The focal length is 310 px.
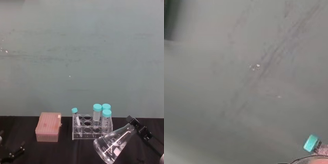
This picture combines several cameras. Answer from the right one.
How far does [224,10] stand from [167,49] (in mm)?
291

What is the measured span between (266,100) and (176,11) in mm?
389

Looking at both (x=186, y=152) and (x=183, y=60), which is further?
(x=186, y=152)

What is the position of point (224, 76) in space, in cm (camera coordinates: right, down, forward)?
(-6.7, -1.9, 99.2)

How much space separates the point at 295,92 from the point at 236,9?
1.031ft

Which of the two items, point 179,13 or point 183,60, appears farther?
point 183,60

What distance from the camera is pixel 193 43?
0.929 m

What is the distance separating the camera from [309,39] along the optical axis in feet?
2.475

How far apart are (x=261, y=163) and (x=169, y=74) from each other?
57.3cm

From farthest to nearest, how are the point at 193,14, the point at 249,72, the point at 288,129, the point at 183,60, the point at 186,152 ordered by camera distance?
the point at 186,152 → the point at 288,129 → the point at 183,60 → the point at 249,72 → the point at 193,14

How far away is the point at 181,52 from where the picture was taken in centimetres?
98.0

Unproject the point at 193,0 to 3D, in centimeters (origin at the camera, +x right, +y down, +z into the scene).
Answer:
(-13.4, -21.1, 80.4)

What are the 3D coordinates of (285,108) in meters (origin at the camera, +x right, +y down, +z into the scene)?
(0.132, 0.087, 1.001)

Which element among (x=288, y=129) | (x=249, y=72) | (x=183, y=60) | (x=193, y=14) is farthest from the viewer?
(x=288, y=129)

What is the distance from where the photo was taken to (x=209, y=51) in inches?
36.51

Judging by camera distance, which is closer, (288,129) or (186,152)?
(288,129)

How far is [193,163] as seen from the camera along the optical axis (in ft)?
5.279

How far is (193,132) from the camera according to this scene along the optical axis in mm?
1357

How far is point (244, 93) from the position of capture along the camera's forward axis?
1.021 metres

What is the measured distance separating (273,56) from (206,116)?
1.572 feet

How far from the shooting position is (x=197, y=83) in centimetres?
107.8

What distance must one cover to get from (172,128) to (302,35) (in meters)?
0.851

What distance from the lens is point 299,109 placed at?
38.53 inches
